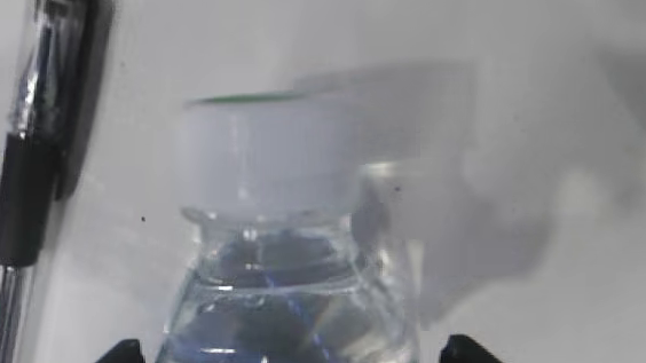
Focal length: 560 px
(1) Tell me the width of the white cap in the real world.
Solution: 0.028 metres
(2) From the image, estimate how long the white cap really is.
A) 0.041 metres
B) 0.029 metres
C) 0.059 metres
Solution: A) 0.041 metres
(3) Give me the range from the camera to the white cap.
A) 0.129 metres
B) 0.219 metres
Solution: A) 0.129 metres
